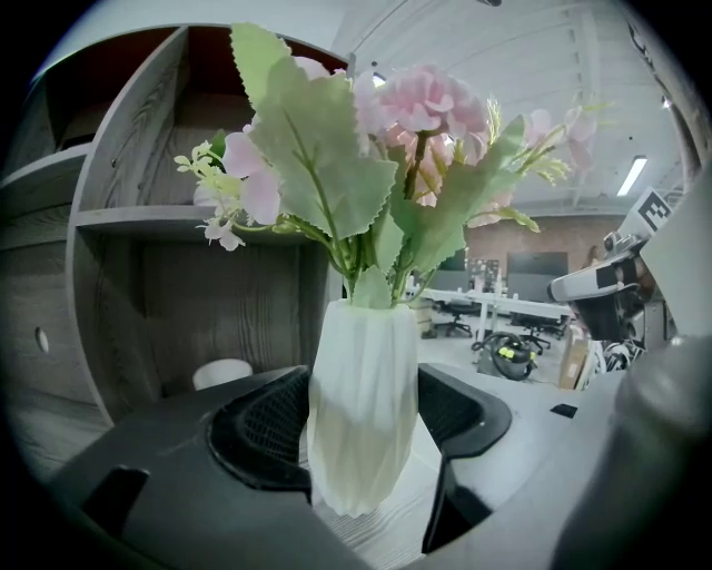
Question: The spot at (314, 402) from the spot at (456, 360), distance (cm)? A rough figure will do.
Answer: 209 centimeters.

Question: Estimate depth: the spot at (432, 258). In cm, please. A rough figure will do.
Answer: 7 centimeters.

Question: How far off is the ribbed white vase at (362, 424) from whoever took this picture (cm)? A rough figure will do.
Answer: 6 centimeters.

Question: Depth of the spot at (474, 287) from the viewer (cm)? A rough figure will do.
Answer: 176 centimeters.

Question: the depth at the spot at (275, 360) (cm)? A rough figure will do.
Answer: 25 centimeters.

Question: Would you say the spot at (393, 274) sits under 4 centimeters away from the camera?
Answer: No.

